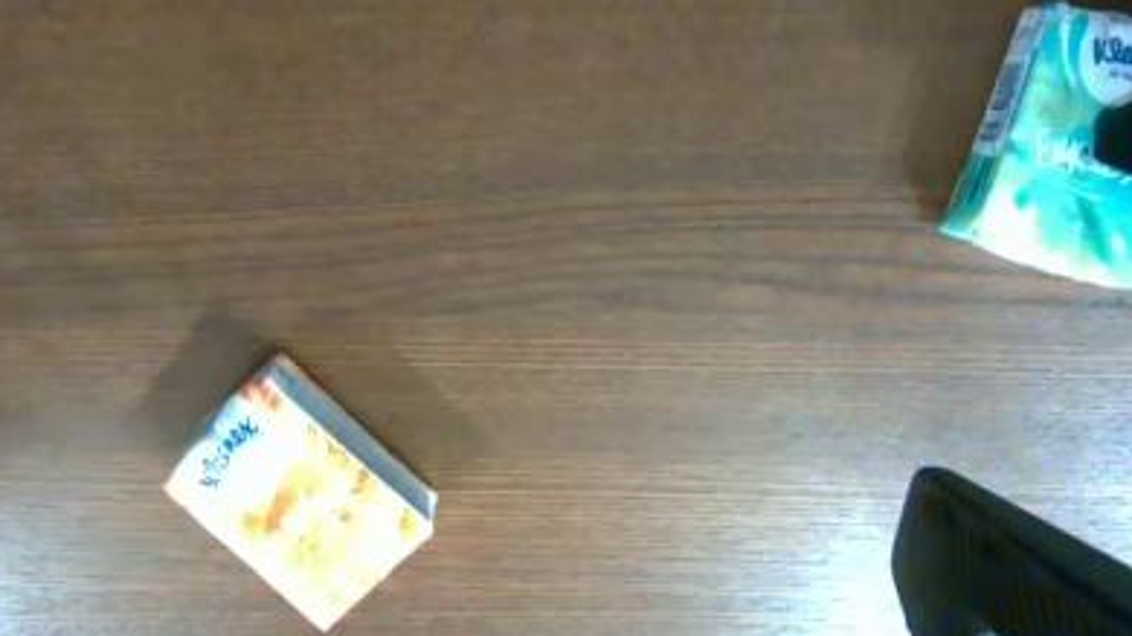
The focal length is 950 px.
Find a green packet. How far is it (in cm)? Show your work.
Pixel: (1055, 210)
Endpoints: (1035, 266), (1128, 19)
Apparent size = √((1128 - 1035)² + (266 - 19)²) = 264 px
Real size ≈ 7.7 cm
Depth = focal length × real size / apparent size = 950 × 7.7 / 264 = 27.7 cm
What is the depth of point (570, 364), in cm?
31.8
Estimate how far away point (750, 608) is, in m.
0.33
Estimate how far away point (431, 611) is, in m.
0.33
